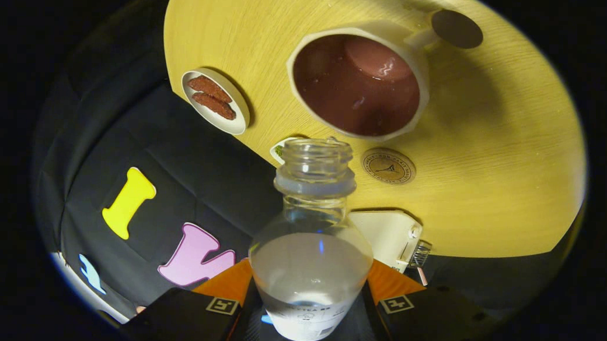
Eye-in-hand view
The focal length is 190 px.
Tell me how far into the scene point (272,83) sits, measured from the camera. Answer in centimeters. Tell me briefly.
Point (272,83) is at a depth of 28.2 centimeters.
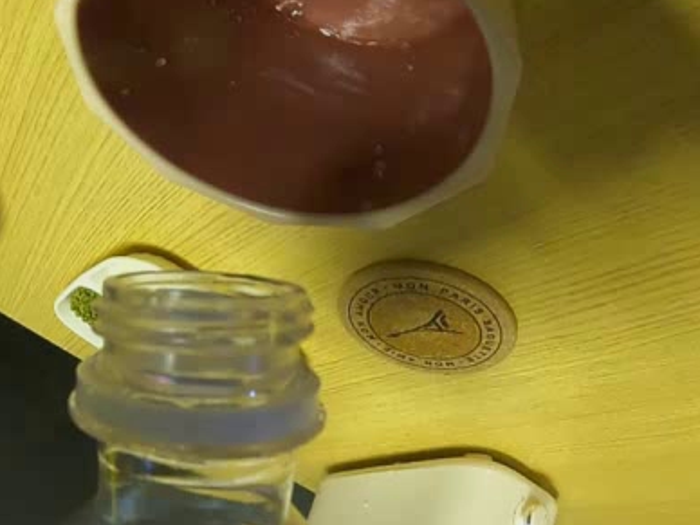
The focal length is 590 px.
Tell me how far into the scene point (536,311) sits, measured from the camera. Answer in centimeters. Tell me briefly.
Point (536,311) is at a depth of 30.8 centimeters.
